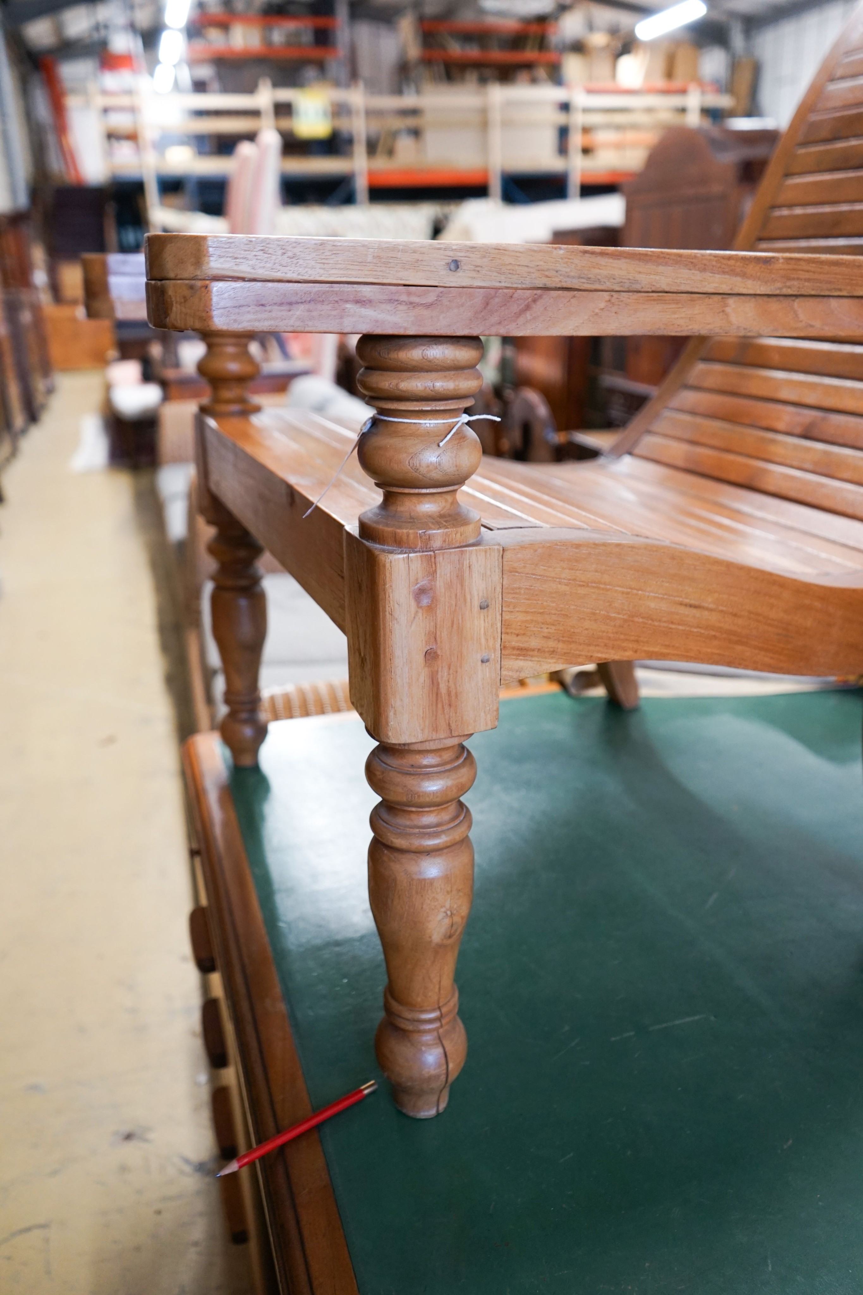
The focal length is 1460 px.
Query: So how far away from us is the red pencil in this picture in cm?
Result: 104 centimeters.
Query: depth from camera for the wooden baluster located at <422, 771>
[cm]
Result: 94 centimeters.
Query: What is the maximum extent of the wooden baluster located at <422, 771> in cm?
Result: 50 centimeters.
